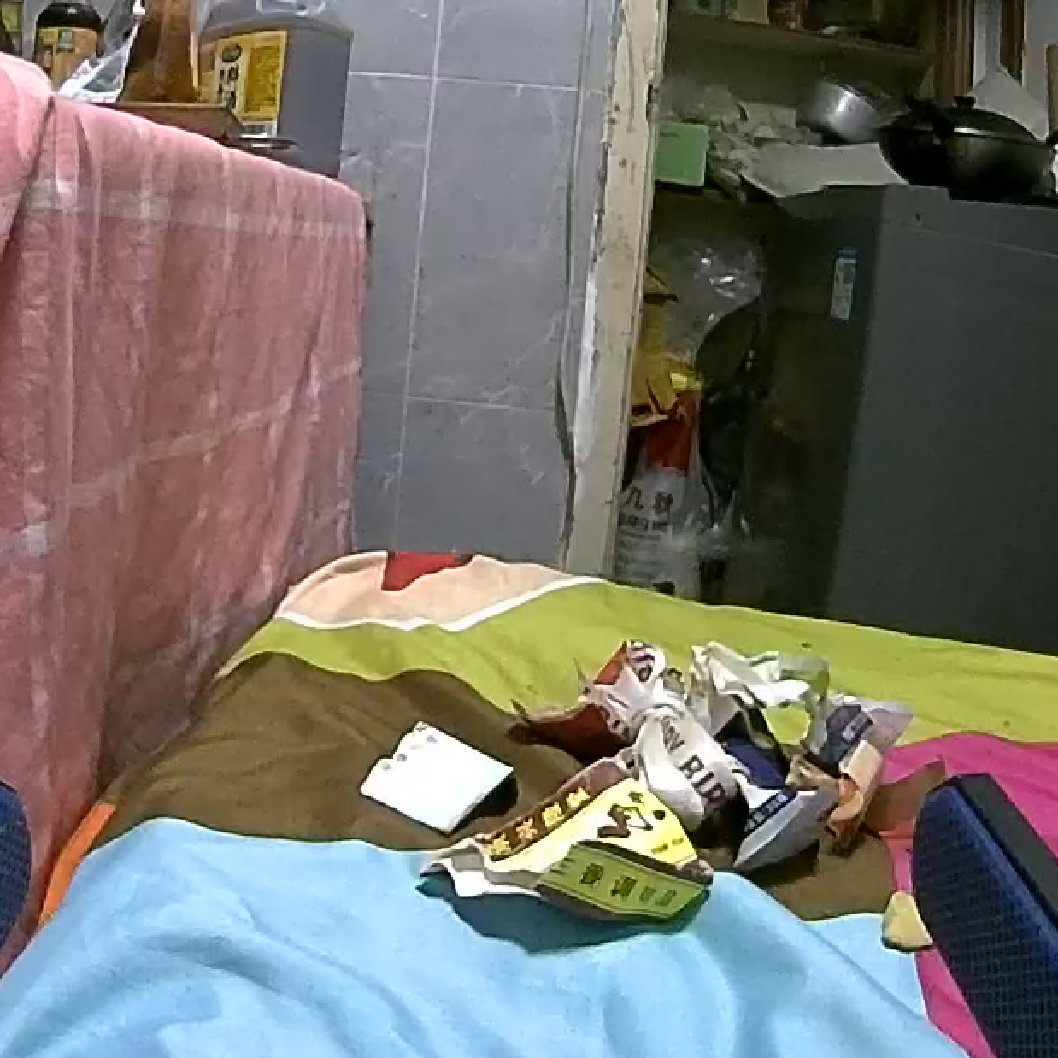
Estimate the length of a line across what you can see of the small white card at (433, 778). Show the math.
Real size ≈ 3.6 cm
Edges: (388, 756), (483, 803)
Apparent size = √((483 - 388)² + (803 - 756)²) = 106 px
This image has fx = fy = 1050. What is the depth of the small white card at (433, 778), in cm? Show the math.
Depth = focal length × real size / apparent size = 1050 × 3.6 / 106 = 35.7 cm
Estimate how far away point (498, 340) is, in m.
0.95
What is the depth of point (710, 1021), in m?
0.25
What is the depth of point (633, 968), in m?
0.27
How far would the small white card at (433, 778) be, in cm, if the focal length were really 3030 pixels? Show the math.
Depth = focal length × real size / apparent size = 3030 × 3.6 / 106 = 102.9 cm
